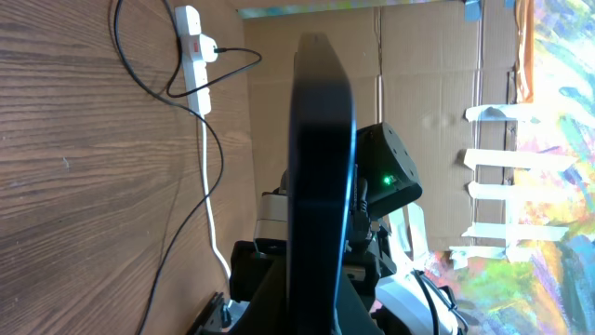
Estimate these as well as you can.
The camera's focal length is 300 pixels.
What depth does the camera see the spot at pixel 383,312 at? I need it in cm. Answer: Approximately 45.8 centimeters
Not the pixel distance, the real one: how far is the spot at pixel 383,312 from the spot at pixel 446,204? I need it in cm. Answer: Approximately 68.6 centimeters
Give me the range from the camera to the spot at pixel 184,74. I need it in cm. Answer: Approximately 59.6 centimeters
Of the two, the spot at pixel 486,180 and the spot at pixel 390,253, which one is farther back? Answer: The spot at pixel 486,180
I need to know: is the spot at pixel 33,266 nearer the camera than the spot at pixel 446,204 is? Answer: Yes
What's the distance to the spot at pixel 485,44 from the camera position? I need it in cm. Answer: Approximately 93.9 centimeters
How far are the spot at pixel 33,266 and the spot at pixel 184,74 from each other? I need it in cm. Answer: Approximately 41.5 centimeters
